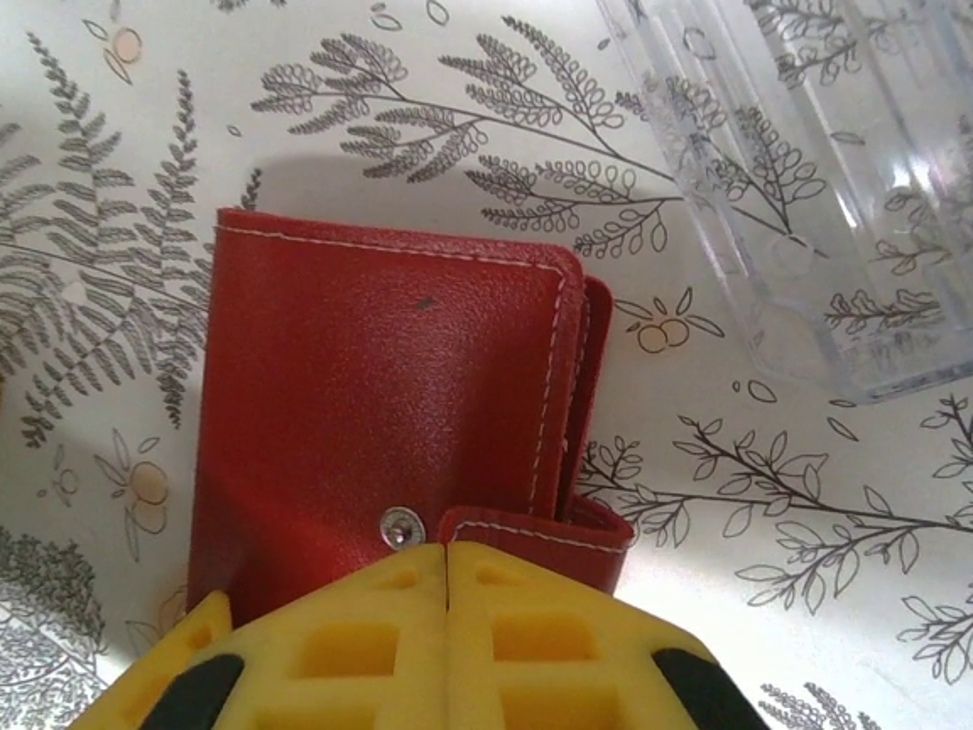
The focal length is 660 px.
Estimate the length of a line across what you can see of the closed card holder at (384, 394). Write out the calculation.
True size ≈ 7.4 cm
Edges: (201, 414), (585, 442)
Apparent size = √((585 - 201)² + (442 - 414)²) = 385 px
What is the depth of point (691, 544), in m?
0.120
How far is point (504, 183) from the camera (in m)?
0.124
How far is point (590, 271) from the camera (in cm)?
12.1
